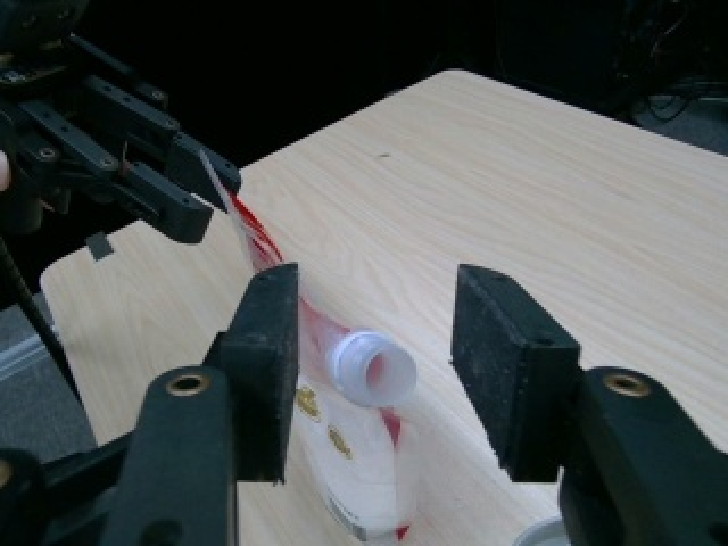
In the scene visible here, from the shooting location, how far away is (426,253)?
1.456 feet

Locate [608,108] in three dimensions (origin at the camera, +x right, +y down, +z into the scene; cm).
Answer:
(76.3, -51.7, 158.4)

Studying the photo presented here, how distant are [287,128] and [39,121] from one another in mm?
1167

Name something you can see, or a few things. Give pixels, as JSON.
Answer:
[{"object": "white open spout", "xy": [371, 369]}]

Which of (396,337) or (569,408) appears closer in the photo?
(569,408)

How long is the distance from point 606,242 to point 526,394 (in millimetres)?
405

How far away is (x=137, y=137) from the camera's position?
24.2 cm

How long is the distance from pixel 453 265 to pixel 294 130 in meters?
1.019

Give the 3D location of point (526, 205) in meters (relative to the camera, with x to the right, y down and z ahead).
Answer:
(0.153, -0.063, 0.475)

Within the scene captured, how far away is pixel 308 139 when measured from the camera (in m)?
0.609

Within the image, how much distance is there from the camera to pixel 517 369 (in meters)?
0.072

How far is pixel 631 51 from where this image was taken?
164.4 centimetres

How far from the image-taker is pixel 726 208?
0.445 metres

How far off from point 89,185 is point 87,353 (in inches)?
10.11

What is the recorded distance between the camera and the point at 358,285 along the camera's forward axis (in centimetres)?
42.6

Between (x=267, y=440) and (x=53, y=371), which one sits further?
(x=53, y=371)

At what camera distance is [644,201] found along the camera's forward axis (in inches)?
18.19
